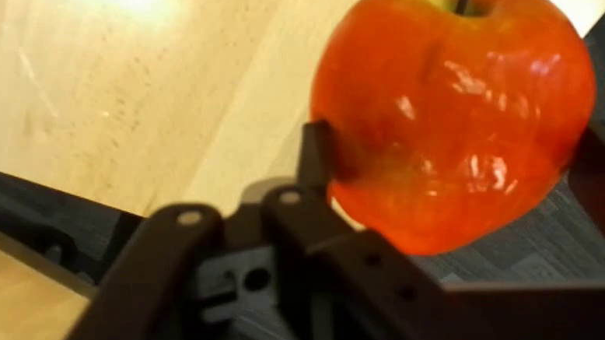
Q1. How far is the apple toy at pixel (x=446, y=74) from where the picture was taken (cm)?
A1. Looks like 13.5 cm.

Q2. Depth to the spot at pixel (x=423, y=103), please. (in cm)
A2. 13.7 cm.

Q3. Find out if the spot at pixel (x=153, y=221) is farther than 6.9 cm from the camera
A3. Yes.

Q4. How far from the camera would you say the spot at pixel (x=31, y=101) is (cm)?
A4. Approximately 36.6 cm.

